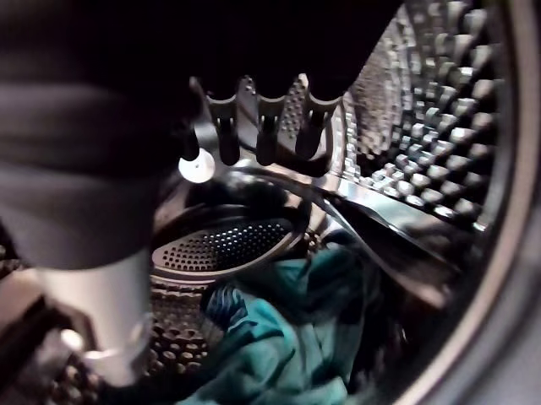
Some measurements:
I'm trying to figure out if point (x=417, y=353) or point (x=104, y=293) is closer to the camera. Which? point (x=104, y=293)
which of point (x=526, y=65) and point (x=467, y=250) does the camera see from farther away point (x=467, y=250)
Depth reading at point (x=72, y=232)? I need it in cm. No need to be exact. Digits only. 7
Please give distance of point (x=72, y=232) from point (x=432, y=369). I need it in cm. No need to be exact. Digits only. 13
Give me the depth of point (x=432, y=369). I need it in cm. No need to be exact. Digits only. 10
Please report the distance between the lens and point (x=477, y=230). I need it in cm. No need to be exact. Digits only. 11
